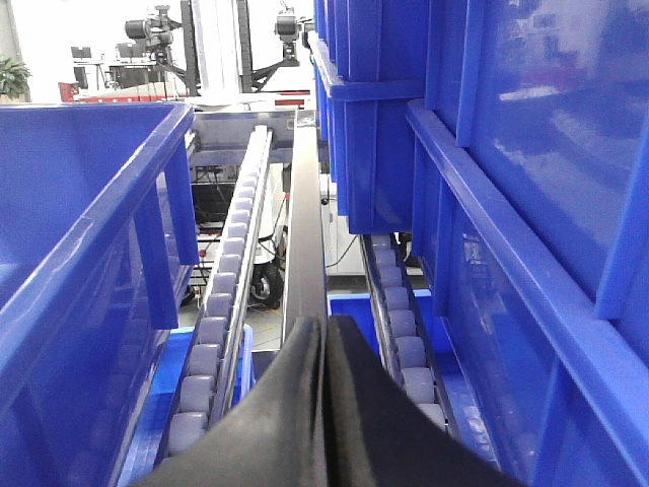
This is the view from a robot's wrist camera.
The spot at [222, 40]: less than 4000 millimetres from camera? yep
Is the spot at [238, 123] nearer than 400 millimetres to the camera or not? nope
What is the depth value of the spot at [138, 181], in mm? 320
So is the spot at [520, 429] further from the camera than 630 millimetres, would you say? nope
